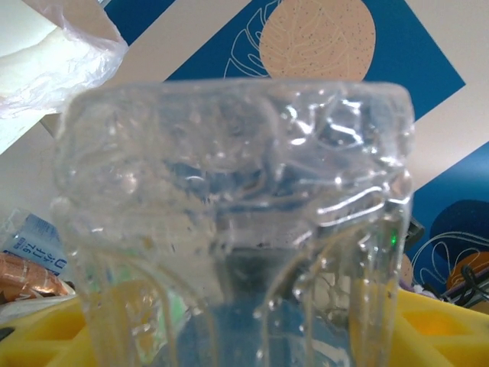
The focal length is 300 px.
Is the horizontal gap from the brown wrapper at [24, 279] to the right edge bigger than half the image width?
=> yes
In the picture, is moving to the brown wrapper at [24, 279] from the centre a move towards or away from the left edge?
=> towards
